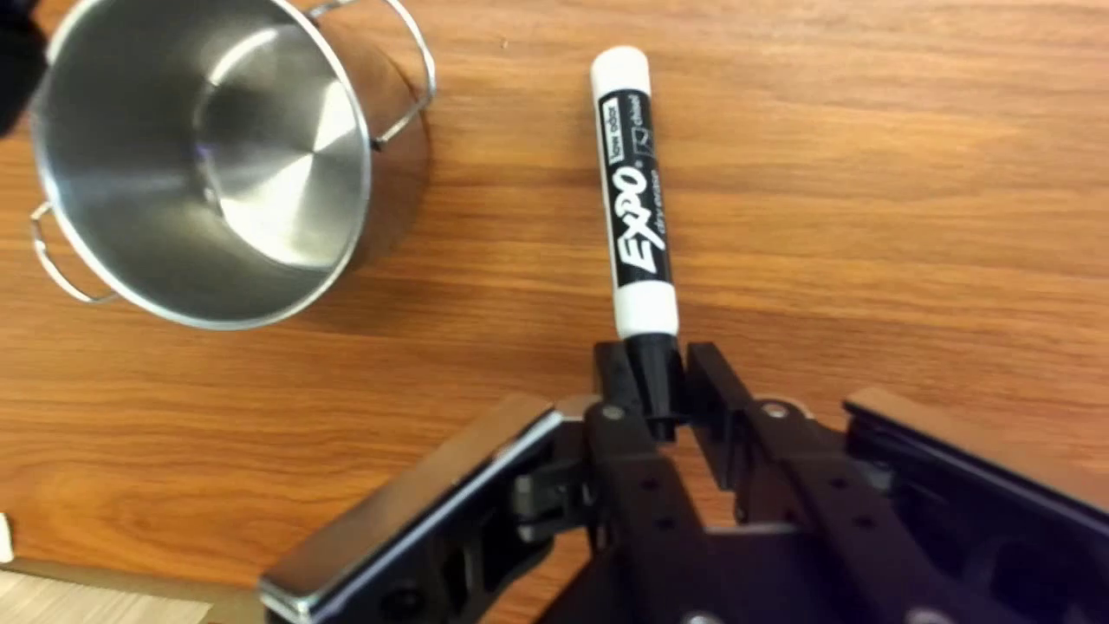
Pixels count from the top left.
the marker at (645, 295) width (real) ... 1.6 cm.
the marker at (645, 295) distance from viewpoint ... 17.1 cm.
